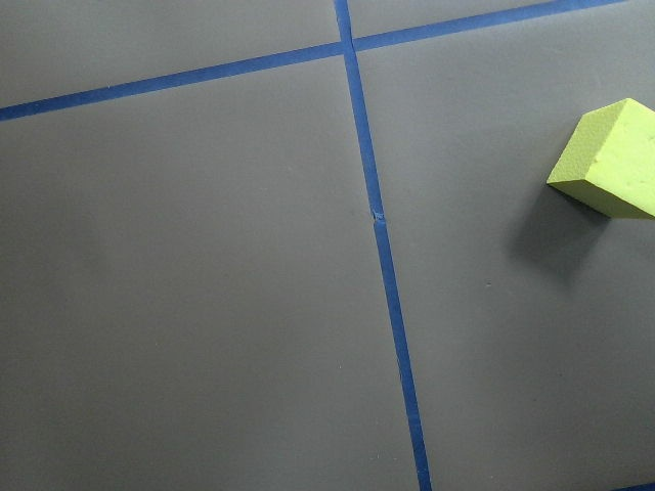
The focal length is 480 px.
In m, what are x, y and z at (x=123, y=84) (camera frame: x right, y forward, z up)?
(-0.159, 0.369, 0.127)

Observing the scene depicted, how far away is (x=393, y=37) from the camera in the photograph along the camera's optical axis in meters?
0.365

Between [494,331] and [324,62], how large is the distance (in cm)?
25.0

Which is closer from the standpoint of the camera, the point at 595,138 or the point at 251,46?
the point at 595,138

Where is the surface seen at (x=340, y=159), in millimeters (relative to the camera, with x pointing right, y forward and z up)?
(10, 372, 70)

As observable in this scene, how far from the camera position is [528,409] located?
0.385 meters

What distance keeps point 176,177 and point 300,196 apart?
9.8 centimetres

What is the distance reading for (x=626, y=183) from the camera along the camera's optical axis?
1.033 feet

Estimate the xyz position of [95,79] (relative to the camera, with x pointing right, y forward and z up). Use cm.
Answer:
(-18.0, 36.8, 13.1)

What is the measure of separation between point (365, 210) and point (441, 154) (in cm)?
7.3

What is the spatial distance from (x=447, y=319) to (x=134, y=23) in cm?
33.6

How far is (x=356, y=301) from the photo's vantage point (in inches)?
14.95

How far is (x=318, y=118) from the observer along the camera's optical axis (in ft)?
1.212

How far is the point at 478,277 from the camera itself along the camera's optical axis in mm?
377

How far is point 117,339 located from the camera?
383mm

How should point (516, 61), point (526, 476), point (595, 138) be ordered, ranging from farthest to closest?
point (526, 476) → point (516, 61) → point (595, 138)

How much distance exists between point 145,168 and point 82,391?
0.189 m

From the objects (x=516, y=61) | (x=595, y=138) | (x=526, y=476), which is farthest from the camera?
(x=526, y=476)

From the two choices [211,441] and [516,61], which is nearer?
[516,61]

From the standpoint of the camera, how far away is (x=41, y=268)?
380 millimetres

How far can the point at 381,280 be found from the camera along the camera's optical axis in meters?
0.378

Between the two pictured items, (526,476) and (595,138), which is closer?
(595,138)

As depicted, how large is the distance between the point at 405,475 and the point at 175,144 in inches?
12.75
